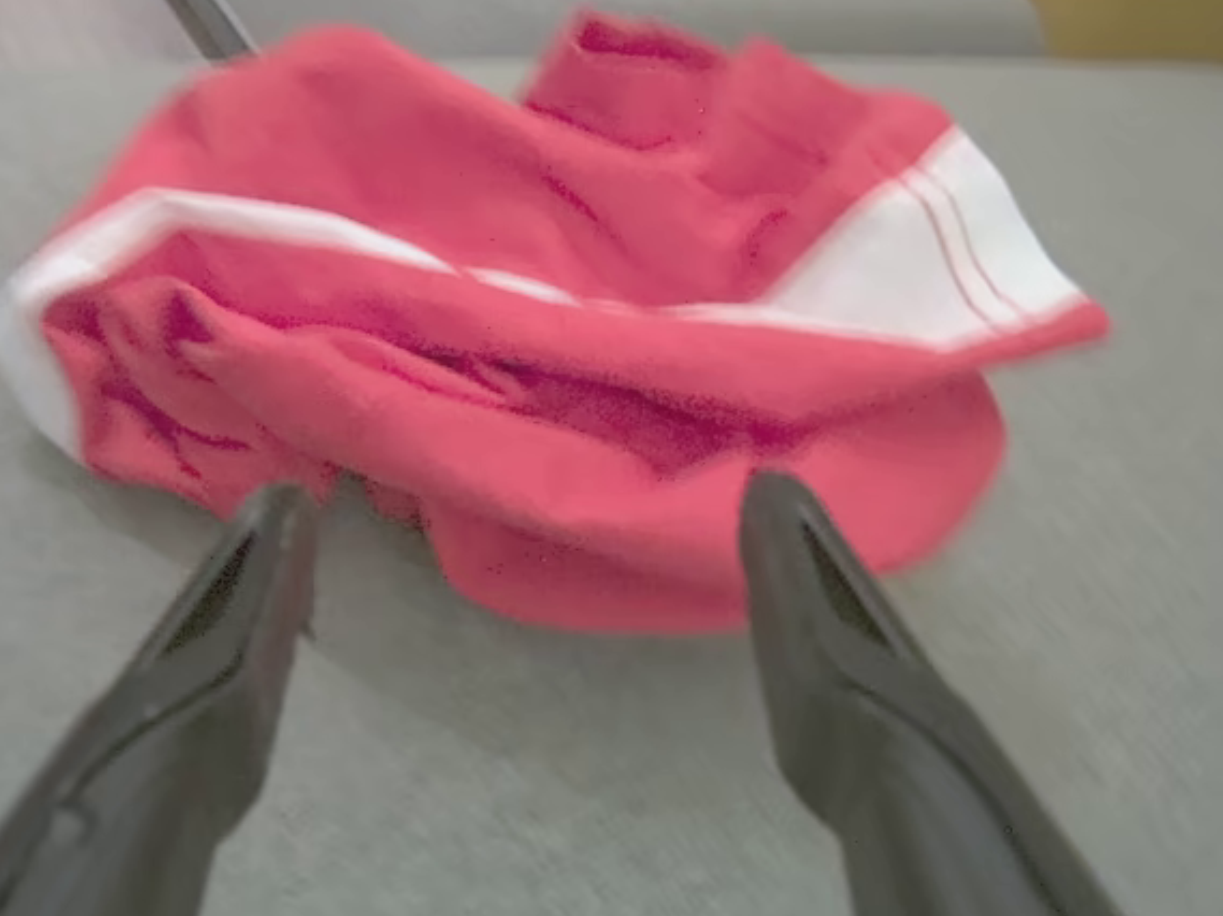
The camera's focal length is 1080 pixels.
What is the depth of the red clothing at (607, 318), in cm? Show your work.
Physical size ≈ 20.3 cm
Edge pixels: (122, 151), (1000, 454)
Size in the image = √((1000 - 122)² + (454 - 151)²) = 929 px
Distance from the camera = focal length × physical size / size in the image = 1080 × 20.3 / 929 = 23.6 cm
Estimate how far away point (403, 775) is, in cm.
20.4
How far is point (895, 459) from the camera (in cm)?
20.3
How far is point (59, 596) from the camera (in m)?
0.223
